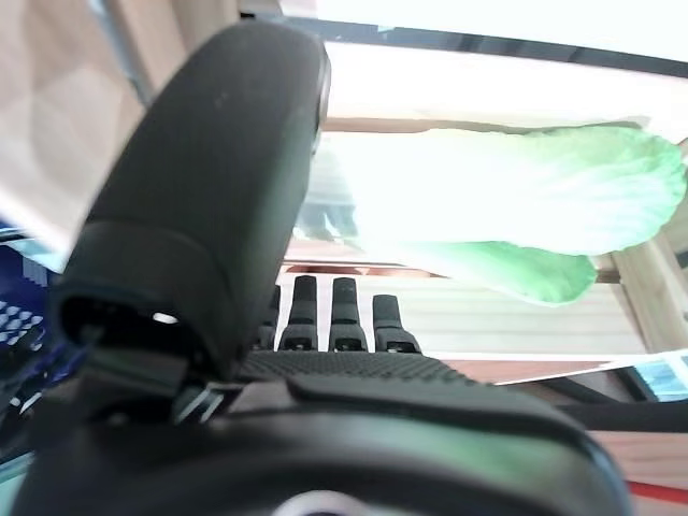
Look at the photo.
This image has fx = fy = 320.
<question>Need the farther of the point at [560, 323] and the point at [505, 183] from the camera. Reply in plain English.</question>
<answer>It's the point at [560, 323].</answer>
<question>Based on this photo, what's the distance between the point at [384, 198] and the point at [377, 211]? Reply in plain English.</question>
<answer>Approximately 0.4 inches.</answer>
<question>Please report the distance between the lens and the point at [654, 347]. Reply in plain English.</question>
<answer>9.8 inches or so.</answer>
<question>The point at [564, 169] — depth? Reply in plain English.</question>
<answer>7.8 inches.</answer>
<question>Relative to the camera, is the point at [520, 334] nearer than the point at [377, 211]?</question>
<answer>No</answer>
<question>what is distance of the point at [384, 198] to the camera
Reply in plain English.</question>
<answer>Around 8.1 inches.</answer>
<question>Roughly how far is the point at [560, 323] from the point at [520, 334] in the actual scene? Reply in plain English.</question>
<answer>~1.5 inches</answer>
